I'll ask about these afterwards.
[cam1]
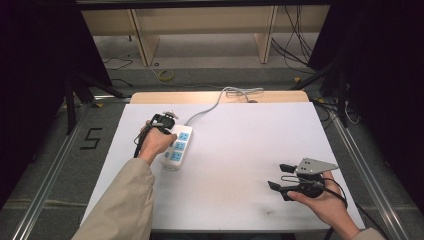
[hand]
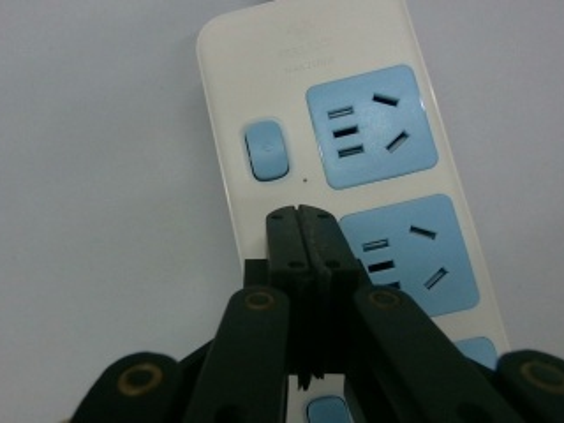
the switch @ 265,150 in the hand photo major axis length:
1.9 cm
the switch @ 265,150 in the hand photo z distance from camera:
11.8 cm
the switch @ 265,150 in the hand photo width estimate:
1.1 cm
